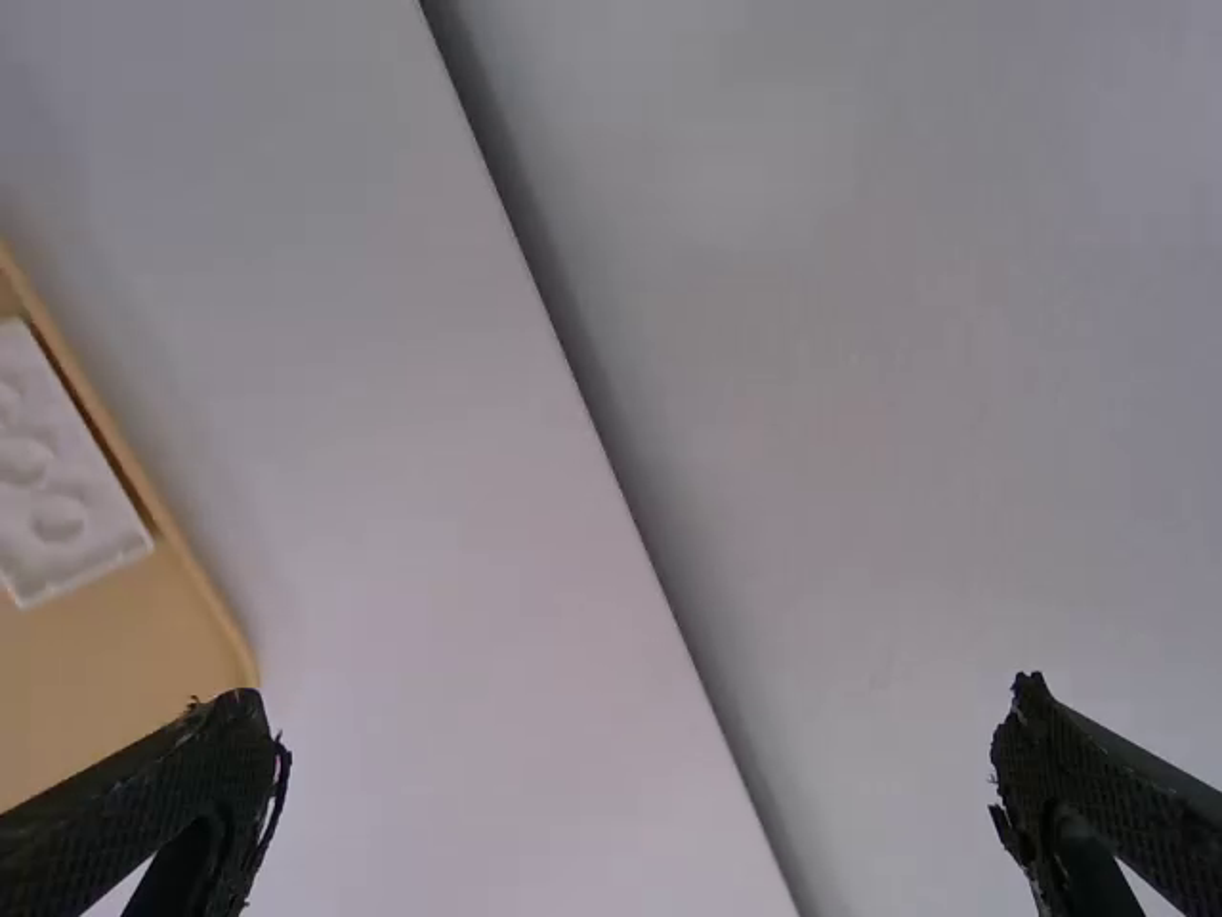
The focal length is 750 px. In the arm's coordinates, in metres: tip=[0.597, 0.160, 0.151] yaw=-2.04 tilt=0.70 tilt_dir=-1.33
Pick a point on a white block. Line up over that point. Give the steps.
White block: pixel (69, 524)
Spot straight below the gripper: (344, 565)
Gap right in the picture ≈ -0.070 m
Gap up in the picture ≈ 0.018 m
Picture right, in the arm's axes = (cos(yaw), sin(yaw)) = (cos(-2.04), sin(-2.04)) = (-0.452, -0.892)
Picture up, in the arm's axes = (-sin(yaw), cos(yaw)) = (0.892, -0.452)
Move = gap right × picture right + gap up × picture up = -0.070 × (-0.452, -0.892) + 0.018 × (0.892, -0.452) = (0.048, 0.054) m
Target = tip + move = (0.597, 0.160) + (0.048, 0.054) = (0.645, 0.214) m
Distance to move = √(0.048² + 0.054²) = 0.072 m
Lined up before the move (within 0.02 m)? 0.072 ≥ 0.02, so no
